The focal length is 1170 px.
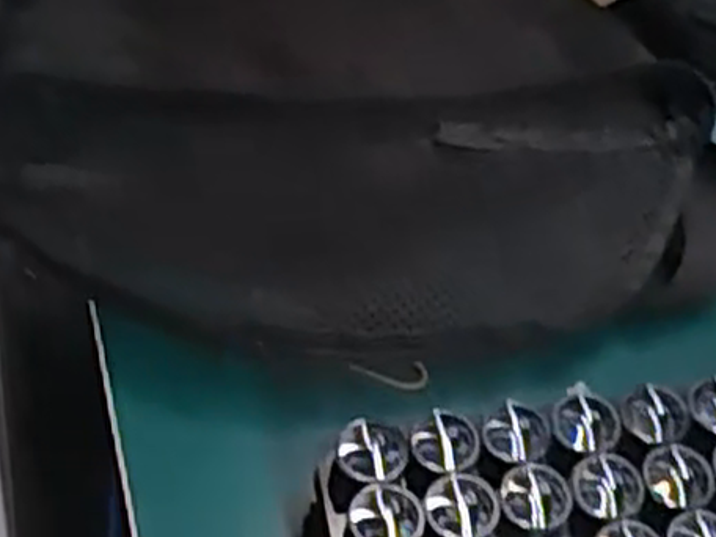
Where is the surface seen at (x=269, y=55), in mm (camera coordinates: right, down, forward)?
(-36, -86, 481)

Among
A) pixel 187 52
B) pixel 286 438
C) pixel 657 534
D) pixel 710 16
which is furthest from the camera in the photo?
pixel 710 16

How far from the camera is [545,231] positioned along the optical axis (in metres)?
0.446

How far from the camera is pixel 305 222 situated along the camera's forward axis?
455 millimetres

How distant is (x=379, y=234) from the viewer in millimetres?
451

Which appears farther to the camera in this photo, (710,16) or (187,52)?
(710,16)

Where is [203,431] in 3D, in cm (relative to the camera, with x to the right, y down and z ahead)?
(-5.7, 6.0, 43.1)

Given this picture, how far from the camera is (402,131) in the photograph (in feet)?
1.530

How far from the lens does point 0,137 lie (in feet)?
1.536

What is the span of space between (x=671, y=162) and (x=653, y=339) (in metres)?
0.073

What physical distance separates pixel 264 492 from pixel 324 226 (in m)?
0.104

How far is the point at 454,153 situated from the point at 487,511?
161mm

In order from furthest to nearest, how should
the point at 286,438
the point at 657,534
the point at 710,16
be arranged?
1. the point at 710,16
2. the point at 286,438
3. the point at 657,534

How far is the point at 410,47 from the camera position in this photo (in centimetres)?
48.5

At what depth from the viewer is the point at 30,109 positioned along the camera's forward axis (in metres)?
0.469

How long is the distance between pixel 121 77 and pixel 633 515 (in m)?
0.267

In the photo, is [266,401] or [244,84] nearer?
[266,401]

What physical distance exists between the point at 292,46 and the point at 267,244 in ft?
0.279

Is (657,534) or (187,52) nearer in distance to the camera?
(657,534)

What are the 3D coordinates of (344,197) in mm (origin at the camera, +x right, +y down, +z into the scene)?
(-5, -27, 456)

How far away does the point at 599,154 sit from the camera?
1.520 feet

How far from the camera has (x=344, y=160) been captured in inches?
18.29

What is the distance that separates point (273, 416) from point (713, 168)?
204 millimetres
